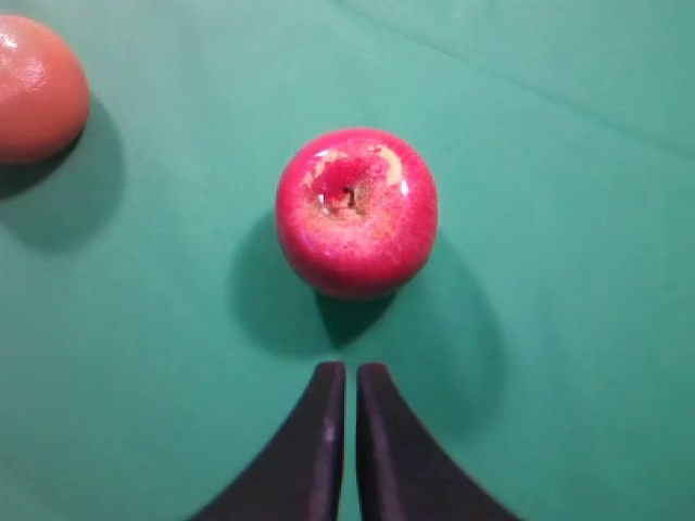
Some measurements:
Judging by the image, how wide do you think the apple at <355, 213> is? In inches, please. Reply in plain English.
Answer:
The span of the apple at <355, 213> from edge to edge is 2.7 inches.
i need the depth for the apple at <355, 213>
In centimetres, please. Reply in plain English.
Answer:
The distance between the lens and the apple at <355, 213> is 22.9 centimetres.
